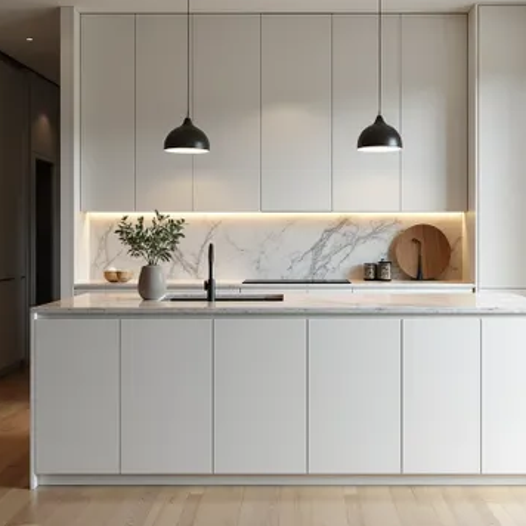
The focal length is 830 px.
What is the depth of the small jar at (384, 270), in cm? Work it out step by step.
Opposite edges: (383, 259), (383, 281)
True size ≈ 16.8 cm
Size in pixels = 281 − 259 = 22 px
Distance from the camera = focal length × true size ÷ size in pixels = 830 × 16.8 ÷ 22 = 633.8 cm
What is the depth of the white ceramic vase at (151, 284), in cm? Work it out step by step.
Opposite edges: (151, 264), (151, 300)
True size ≈ 19.1 cm
Size in pixels = 300 − 264 = 36 px
Distance from the camera = focal length × true size ÷ size in pixels = 830 × 19.1 ÷ 36 = 440.4 cm
